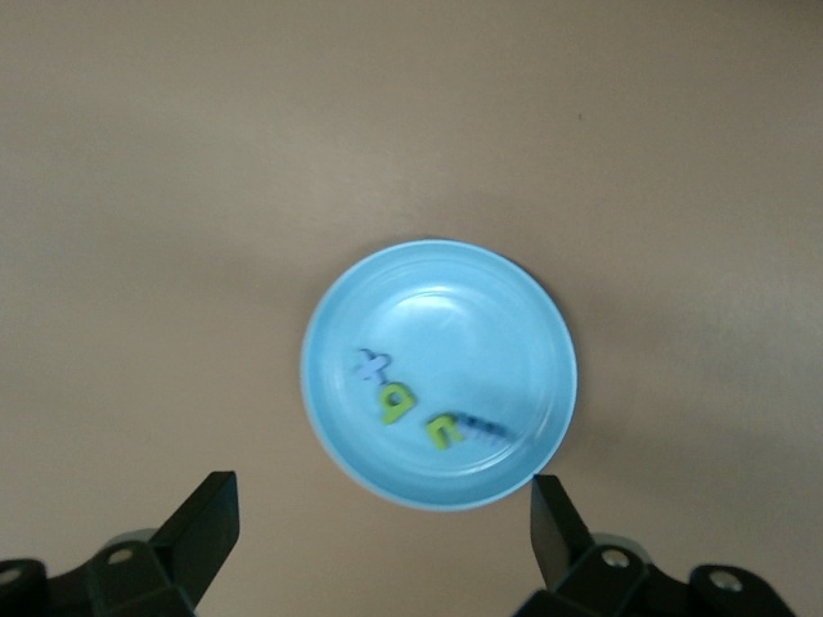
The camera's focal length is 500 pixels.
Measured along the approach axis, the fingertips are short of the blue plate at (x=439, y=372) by 0.218 m.
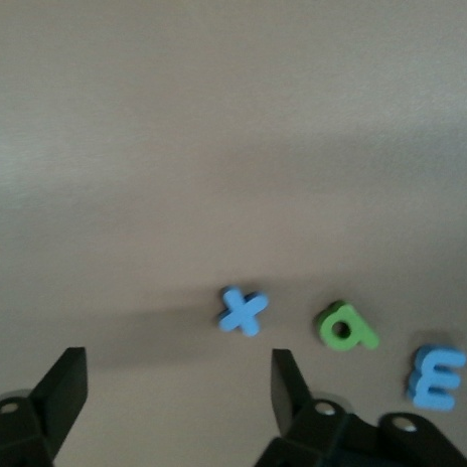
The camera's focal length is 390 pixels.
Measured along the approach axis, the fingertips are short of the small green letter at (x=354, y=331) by 0.054 m.
